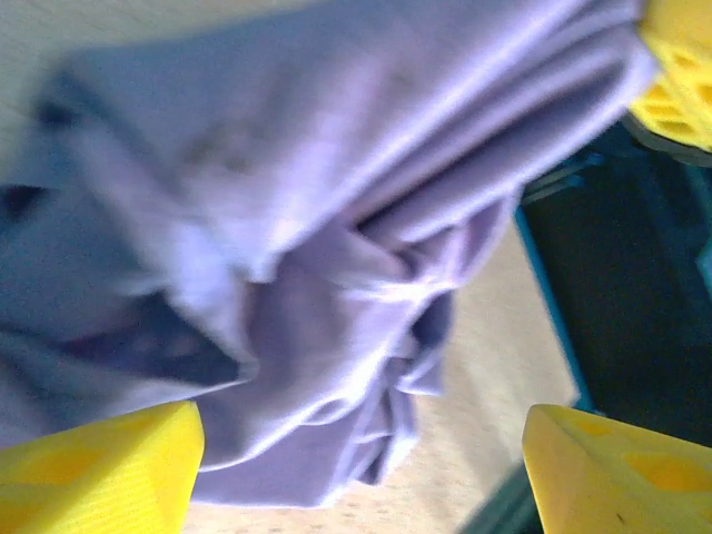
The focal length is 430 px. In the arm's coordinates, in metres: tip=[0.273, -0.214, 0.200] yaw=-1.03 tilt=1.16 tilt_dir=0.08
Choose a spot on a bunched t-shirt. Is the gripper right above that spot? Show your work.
Bunched t-shirt: pixel (302, 256)
Where the gripper would land: (92, 461)
Offset right in the picture ~ 0.003 m
Offset up in the picture ~ 0.055 m
Picture right, in the arm's axes = (cos(yaw), sin(yaw)) = (cos(-1.03), sin(-1.03)) = (0.515, -0.857)
Picture up, in the arm's axes = (-sin(yaw), cos(yaw)) = (0.857, 0.515)
Move = offset right * picture right + offset up * picture up = 0.003 * (0.515, -0.857) + 0.055 * (0.857, 0.515) = (0.049, 0.026) m
New position = tip + move = (0.273, -0.214) + (0.049, 0.026) = (0.322, -0.188) m
Distance to move = sqrt(0.049**2 + 0.026**2) = 0.055 m
Lined up (within 0.02 m)? 0.055 >= 0.02, so no
